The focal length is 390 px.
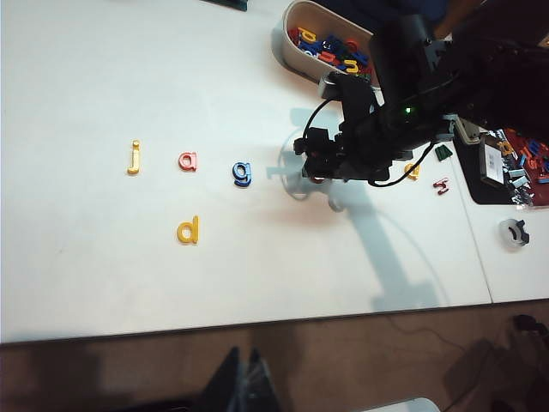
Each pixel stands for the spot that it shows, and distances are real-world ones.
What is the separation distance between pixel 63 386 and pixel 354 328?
847 mm

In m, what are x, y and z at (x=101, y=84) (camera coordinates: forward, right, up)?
(0.472, -0.217, 0.148)

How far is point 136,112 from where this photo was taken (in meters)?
0.476

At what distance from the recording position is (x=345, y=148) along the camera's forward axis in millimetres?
441

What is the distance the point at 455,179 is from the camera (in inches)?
25.64

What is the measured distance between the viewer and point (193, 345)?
102.1cm

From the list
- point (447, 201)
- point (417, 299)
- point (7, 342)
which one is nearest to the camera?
point (7, 342)

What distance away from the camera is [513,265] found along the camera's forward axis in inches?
24.85

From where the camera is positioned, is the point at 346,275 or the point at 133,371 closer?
the point at 346,275

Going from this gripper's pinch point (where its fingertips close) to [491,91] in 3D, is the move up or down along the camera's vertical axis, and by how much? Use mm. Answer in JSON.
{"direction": "up", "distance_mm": 121}

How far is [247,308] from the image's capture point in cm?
44.1

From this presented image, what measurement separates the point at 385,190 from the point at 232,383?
1.748ft

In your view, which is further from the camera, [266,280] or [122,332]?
[266,280]

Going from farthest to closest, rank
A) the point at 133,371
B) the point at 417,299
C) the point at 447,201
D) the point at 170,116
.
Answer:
the point at 133,371, the point at 447,201, the point at 417,299, the point at 170,116

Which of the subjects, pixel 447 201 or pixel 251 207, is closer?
pixel 251 207

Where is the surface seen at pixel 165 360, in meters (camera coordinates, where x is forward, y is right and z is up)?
(0.983, -0.293, -0.384)

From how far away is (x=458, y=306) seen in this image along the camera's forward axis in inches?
22.14

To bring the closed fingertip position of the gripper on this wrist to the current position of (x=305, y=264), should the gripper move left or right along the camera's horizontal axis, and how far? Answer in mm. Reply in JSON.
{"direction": "right", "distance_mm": 39}

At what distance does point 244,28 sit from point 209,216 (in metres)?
0.313

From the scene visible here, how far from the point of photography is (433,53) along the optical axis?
343mm

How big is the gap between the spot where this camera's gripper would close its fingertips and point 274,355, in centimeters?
114.2

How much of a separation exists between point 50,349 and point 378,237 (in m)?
0.805

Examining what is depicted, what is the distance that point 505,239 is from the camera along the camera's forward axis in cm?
64.5

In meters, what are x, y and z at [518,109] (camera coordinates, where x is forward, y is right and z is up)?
(0.268, 0.162, 0.067)

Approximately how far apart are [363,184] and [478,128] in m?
0.259

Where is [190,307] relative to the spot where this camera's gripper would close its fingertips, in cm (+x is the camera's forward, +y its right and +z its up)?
(32.3, -8.9, -7.0)

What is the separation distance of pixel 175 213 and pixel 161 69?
202mm
